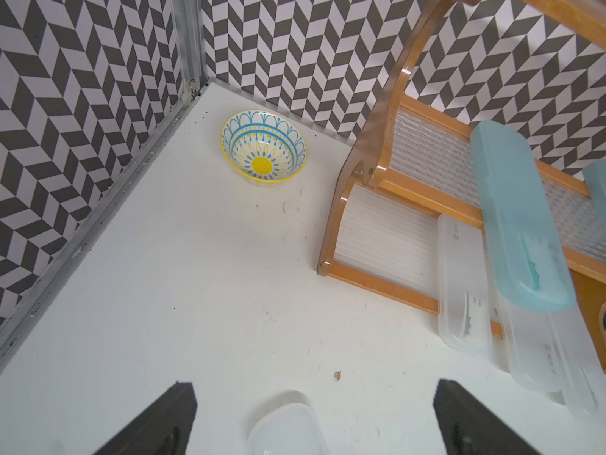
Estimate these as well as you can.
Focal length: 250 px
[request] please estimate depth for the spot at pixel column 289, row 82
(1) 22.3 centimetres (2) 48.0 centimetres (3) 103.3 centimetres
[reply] (2) 48.0 centimetres
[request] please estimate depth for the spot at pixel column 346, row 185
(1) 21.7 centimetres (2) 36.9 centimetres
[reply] (2) 36.9 centimetres
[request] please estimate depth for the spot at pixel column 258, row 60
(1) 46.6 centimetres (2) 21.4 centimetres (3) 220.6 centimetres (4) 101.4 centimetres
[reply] (1) 46.6 centimetres
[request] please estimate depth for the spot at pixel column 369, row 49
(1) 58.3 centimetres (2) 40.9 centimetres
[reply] (2) 40.9 centimetres
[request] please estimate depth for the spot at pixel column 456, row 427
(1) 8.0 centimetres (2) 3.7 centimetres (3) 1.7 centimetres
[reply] (1) 8.0 centimetres
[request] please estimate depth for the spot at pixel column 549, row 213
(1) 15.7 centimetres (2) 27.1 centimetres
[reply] (2) 27.1 centimetres
